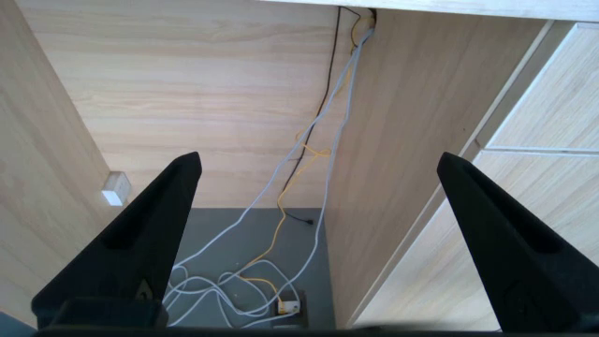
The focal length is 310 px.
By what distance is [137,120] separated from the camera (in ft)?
2.78

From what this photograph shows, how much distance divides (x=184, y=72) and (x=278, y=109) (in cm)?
24.9

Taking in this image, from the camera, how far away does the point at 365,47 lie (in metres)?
0.69

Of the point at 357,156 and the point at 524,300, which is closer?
the point at 524,300

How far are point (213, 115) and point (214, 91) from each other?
0.08 m

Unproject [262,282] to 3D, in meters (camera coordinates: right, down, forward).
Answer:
(-0.113, 0.339, 0.998)

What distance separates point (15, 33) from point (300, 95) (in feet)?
1.99

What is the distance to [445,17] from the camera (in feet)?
1.29

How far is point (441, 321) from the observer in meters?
0.73

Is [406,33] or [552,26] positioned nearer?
[552,26]

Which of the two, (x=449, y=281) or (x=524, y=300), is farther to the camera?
(x=449, y=281)

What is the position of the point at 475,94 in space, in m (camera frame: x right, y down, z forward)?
(0.189, -0.088, 0.328)

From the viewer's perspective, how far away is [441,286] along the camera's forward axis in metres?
0.58

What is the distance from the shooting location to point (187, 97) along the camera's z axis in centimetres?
80.5

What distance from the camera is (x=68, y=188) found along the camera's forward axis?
783mm

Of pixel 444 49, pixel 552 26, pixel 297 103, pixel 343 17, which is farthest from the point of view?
pixel 297 103

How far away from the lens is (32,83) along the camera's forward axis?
0.67 meters

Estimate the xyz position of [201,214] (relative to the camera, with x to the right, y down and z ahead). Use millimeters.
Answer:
(-347, 140, 1126)

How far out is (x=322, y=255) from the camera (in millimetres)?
1064

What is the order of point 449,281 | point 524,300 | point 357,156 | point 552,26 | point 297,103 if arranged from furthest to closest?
1. point 297,103
2. point 357,156
3. point 449,281
4. point 552,26
5. point 524,300

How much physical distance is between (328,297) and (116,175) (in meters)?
0.77

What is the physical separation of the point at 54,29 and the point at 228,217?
710 mm

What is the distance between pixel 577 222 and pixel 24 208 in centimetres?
101.9
